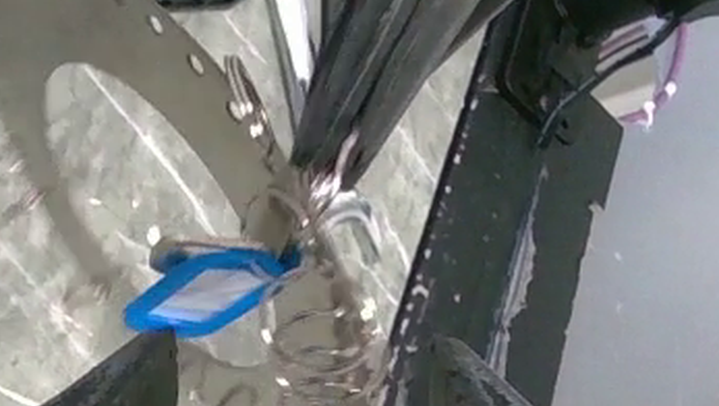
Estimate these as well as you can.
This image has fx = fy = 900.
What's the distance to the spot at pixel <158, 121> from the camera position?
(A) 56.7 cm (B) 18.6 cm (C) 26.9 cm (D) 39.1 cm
(D) 39.1 cm
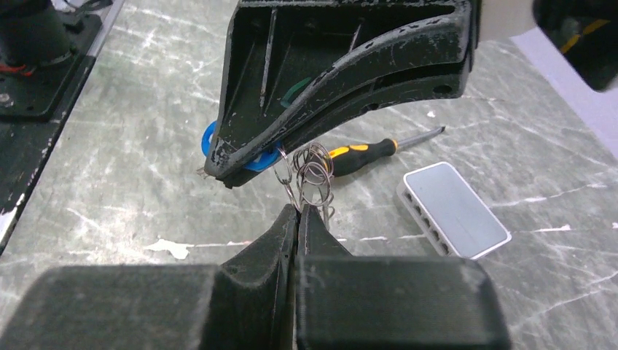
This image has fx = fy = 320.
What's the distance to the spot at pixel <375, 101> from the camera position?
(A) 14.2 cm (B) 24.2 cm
(A) 14.2 cm
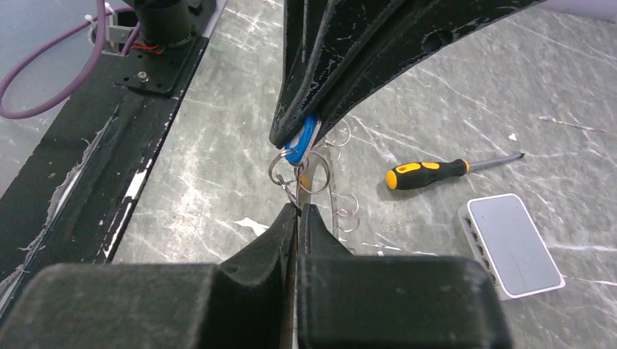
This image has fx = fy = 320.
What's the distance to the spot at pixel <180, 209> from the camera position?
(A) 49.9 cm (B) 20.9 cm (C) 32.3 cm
(C) 32.3 cm
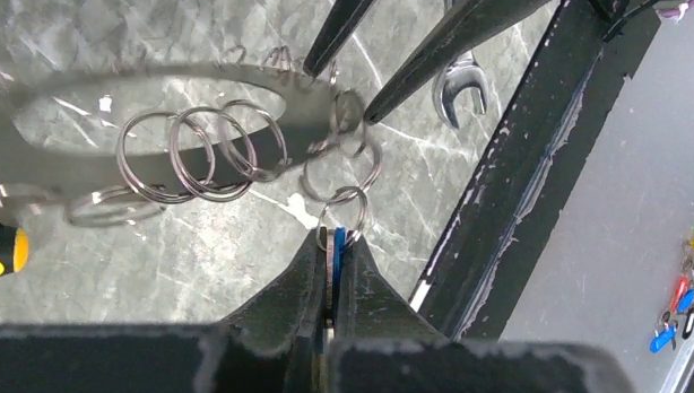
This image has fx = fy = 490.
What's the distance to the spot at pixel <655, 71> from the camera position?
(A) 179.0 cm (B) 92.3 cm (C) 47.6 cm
(C) 47.6 cm
